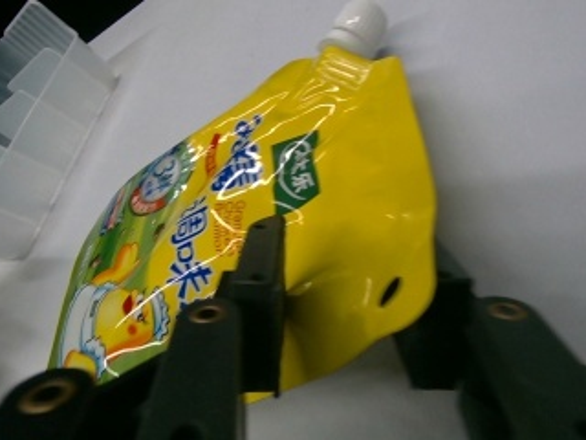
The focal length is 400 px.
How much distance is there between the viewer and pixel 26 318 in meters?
0.282

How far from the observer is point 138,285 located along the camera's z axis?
15.7 cm

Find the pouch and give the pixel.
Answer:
(279,211)

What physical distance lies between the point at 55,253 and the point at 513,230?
30.9 centimetres

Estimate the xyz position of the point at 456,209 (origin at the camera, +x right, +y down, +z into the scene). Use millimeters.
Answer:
(50, -3, 119)

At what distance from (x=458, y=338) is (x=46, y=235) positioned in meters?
0.350

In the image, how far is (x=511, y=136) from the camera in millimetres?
118

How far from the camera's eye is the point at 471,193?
118 mm

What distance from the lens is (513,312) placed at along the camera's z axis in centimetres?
6.7

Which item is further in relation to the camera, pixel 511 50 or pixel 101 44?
pixel 101 44

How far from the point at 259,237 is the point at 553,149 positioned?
0.086 metres

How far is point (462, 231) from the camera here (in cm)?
11.5

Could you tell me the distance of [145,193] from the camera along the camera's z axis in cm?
19.3

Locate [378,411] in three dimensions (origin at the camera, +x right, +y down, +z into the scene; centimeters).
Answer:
(2.3, 5.2, 10.7)

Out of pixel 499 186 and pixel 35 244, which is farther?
pixel 35 244

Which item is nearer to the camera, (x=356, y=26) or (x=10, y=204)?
(x=356, y=26)

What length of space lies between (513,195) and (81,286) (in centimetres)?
18.5

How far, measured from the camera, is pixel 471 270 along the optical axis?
4.27 inches
